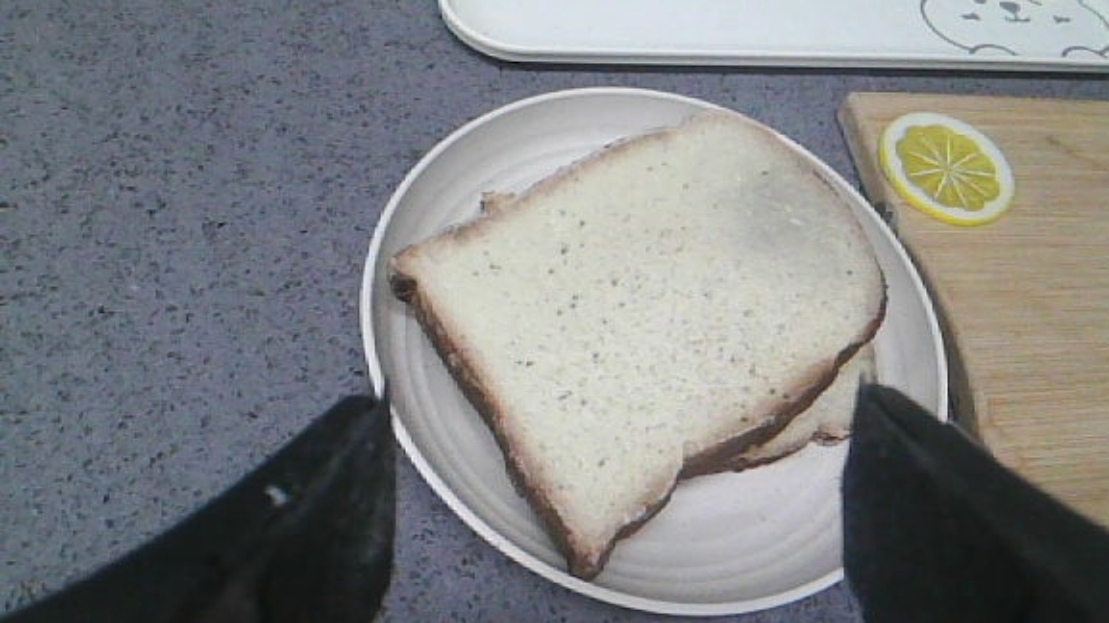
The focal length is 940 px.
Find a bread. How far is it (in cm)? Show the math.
Pixel: (639, 316)
Edge pixels: (569, 166), (746, 447)
Apparent span = √((746 − 569)² + (447 − 166)²) = 332 px
Physical span ≈ 10.6 cm
Distance = focal length × physical span ÷ apparent span = 940 × 10.6 ÷ 332 = 30.0 cm
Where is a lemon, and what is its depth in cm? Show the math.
Pixel: (946, 168)
Edge pixels: (881, 135), (1010, 200)
Apparent span = √((1010 − 881)² + (200 − 135)²) = 144 px
Physical span ≈ 6.0 cm
Distance = focal length × physical span ÷ apparent span = 940 × 6.0 ÷ 144 = 39.2 cm
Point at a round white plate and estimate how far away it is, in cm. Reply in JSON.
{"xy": [750, 541], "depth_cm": 29.7}
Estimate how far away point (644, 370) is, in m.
0.278
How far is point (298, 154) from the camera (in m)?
0.352
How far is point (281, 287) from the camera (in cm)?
31.8
